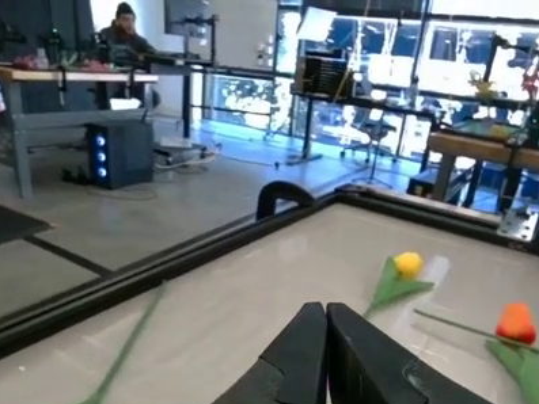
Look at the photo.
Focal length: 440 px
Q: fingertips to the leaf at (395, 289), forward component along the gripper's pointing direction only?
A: Around 14.5 in to go.
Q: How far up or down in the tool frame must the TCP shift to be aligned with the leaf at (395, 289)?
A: It's 6.5 in down in the gripper's frame.
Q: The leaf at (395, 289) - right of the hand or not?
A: yes
